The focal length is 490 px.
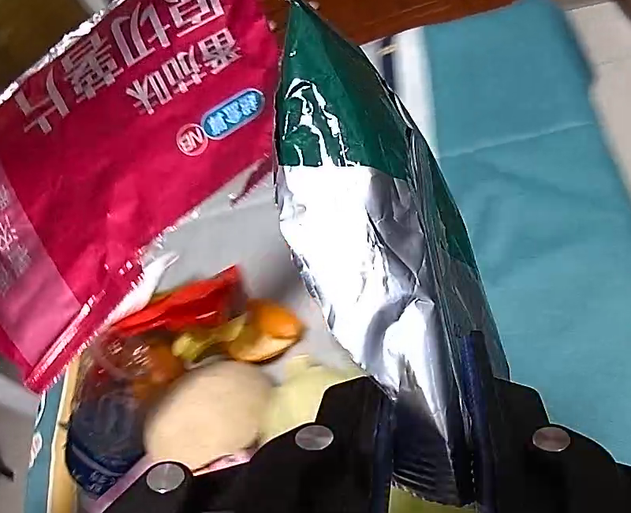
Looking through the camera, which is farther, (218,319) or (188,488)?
(218,319)

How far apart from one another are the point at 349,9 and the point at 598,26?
65.0cm

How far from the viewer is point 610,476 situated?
0.058m

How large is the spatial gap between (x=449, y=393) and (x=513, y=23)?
17.03 inches

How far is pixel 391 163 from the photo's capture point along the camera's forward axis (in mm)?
107

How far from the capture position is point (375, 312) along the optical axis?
0.317ft

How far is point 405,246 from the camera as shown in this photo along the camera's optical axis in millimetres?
100

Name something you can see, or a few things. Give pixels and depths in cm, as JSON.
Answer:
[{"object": "teal-edged mat", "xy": [538, 190], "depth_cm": 29.8}]

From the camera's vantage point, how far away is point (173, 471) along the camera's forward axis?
7.5cm

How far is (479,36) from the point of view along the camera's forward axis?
41.3 centimetres

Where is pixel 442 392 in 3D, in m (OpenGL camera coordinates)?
(0.024, -0.027, -0.091)

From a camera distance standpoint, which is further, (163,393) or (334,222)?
(163,393)

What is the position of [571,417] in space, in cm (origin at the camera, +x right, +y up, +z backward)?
(12.9, -8.8, -21.9)

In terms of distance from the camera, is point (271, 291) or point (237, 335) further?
point (271, 291)

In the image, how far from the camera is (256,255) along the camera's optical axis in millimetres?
401

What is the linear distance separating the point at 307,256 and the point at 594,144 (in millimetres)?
285

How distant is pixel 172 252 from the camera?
18.26 inches

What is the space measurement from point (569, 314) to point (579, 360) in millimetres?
29
